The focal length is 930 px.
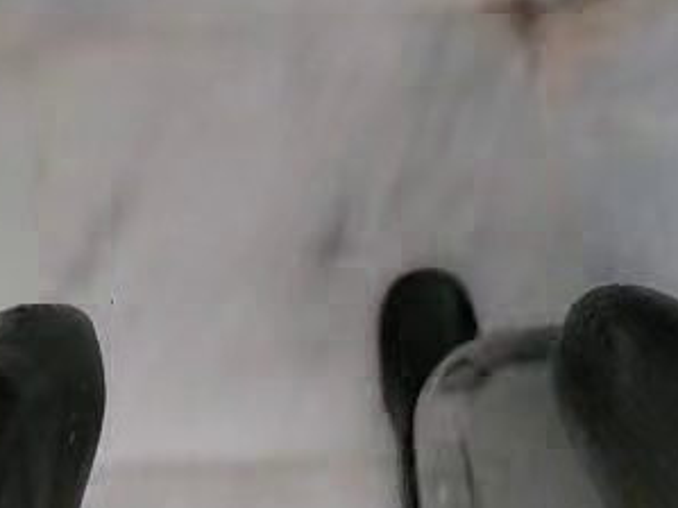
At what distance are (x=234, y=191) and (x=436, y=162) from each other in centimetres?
14.5

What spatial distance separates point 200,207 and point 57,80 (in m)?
0.143

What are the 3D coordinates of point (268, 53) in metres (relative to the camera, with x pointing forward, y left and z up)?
(0.664, 0.051, 0.144)

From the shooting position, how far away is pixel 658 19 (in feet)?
2.162

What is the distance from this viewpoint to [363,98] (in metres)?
0.662

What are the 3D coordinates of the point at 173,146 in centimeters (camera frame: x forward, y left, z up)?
(66.4, 12.1, 7.8)

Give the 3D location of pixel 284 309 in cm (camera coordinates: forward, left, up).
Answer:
(65.9, 4.0, -4.1)

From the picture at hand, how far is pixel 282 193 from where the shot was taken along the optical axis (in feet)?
2.169

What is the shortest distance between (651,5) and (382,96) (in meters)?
0.196

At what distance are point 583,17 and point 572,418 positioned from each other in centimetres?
60.4

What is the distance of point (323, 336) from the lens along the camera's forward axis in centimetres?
65.8

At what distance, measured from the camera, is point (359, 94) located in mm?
662

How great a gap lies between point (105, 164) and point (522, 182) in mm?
299

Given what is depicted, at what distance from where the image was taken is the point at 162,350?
2.169 ft

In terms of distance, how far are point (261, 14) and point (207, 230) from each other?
0.161 meters

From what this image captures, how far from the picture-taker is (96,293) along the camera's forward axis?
663mm

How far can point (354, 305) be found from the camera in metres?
0.658

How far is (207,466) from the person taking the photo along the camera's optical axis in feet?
2.161
